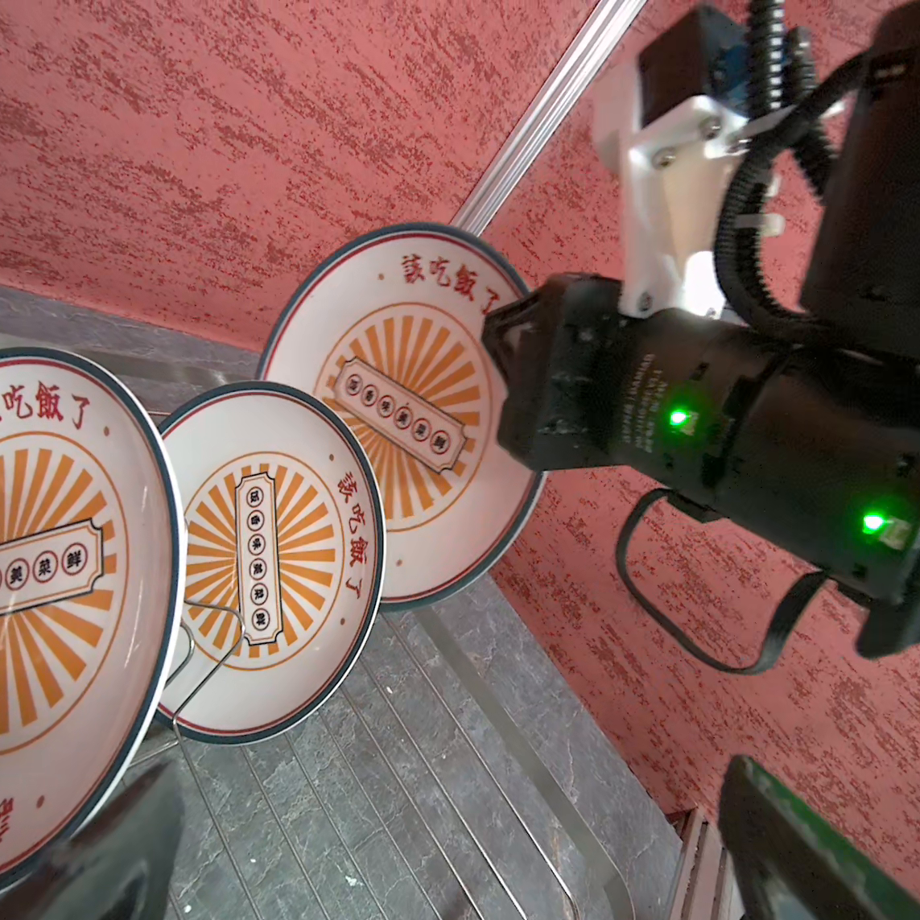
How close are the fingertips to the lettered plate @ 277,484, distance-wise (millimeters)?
approx 234 mm
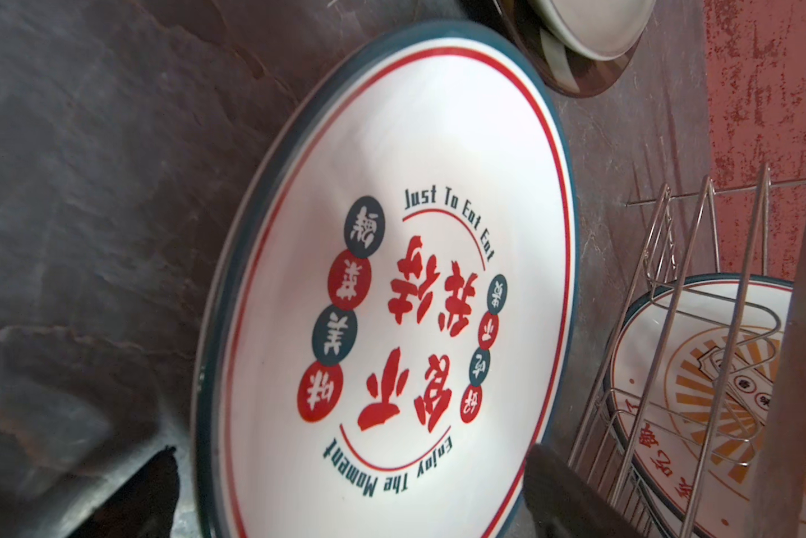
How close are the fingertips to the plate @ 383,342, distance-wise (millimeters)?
approx 49 mm
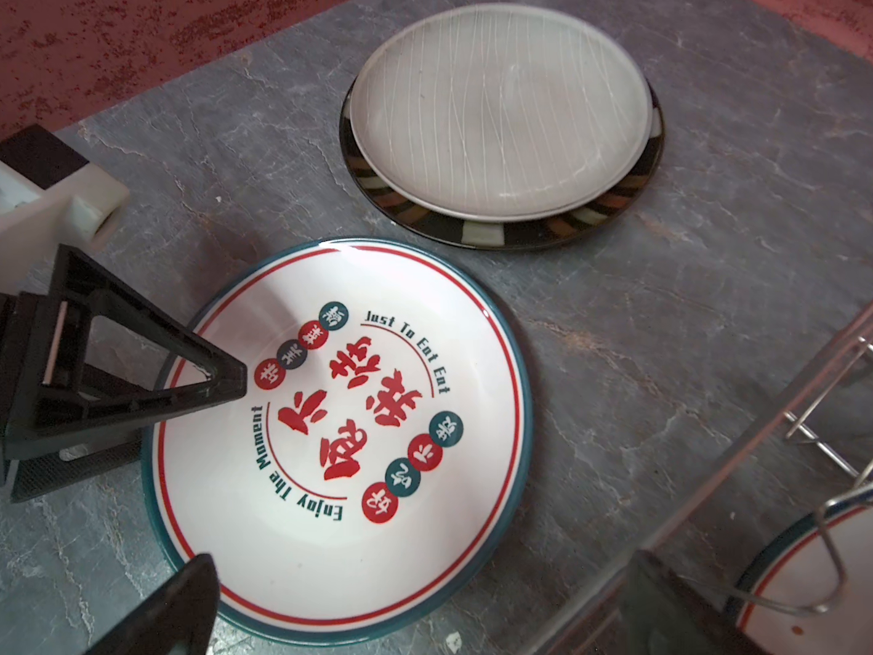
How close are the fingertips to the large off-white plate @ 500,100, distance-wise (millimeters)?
approx 322 mm
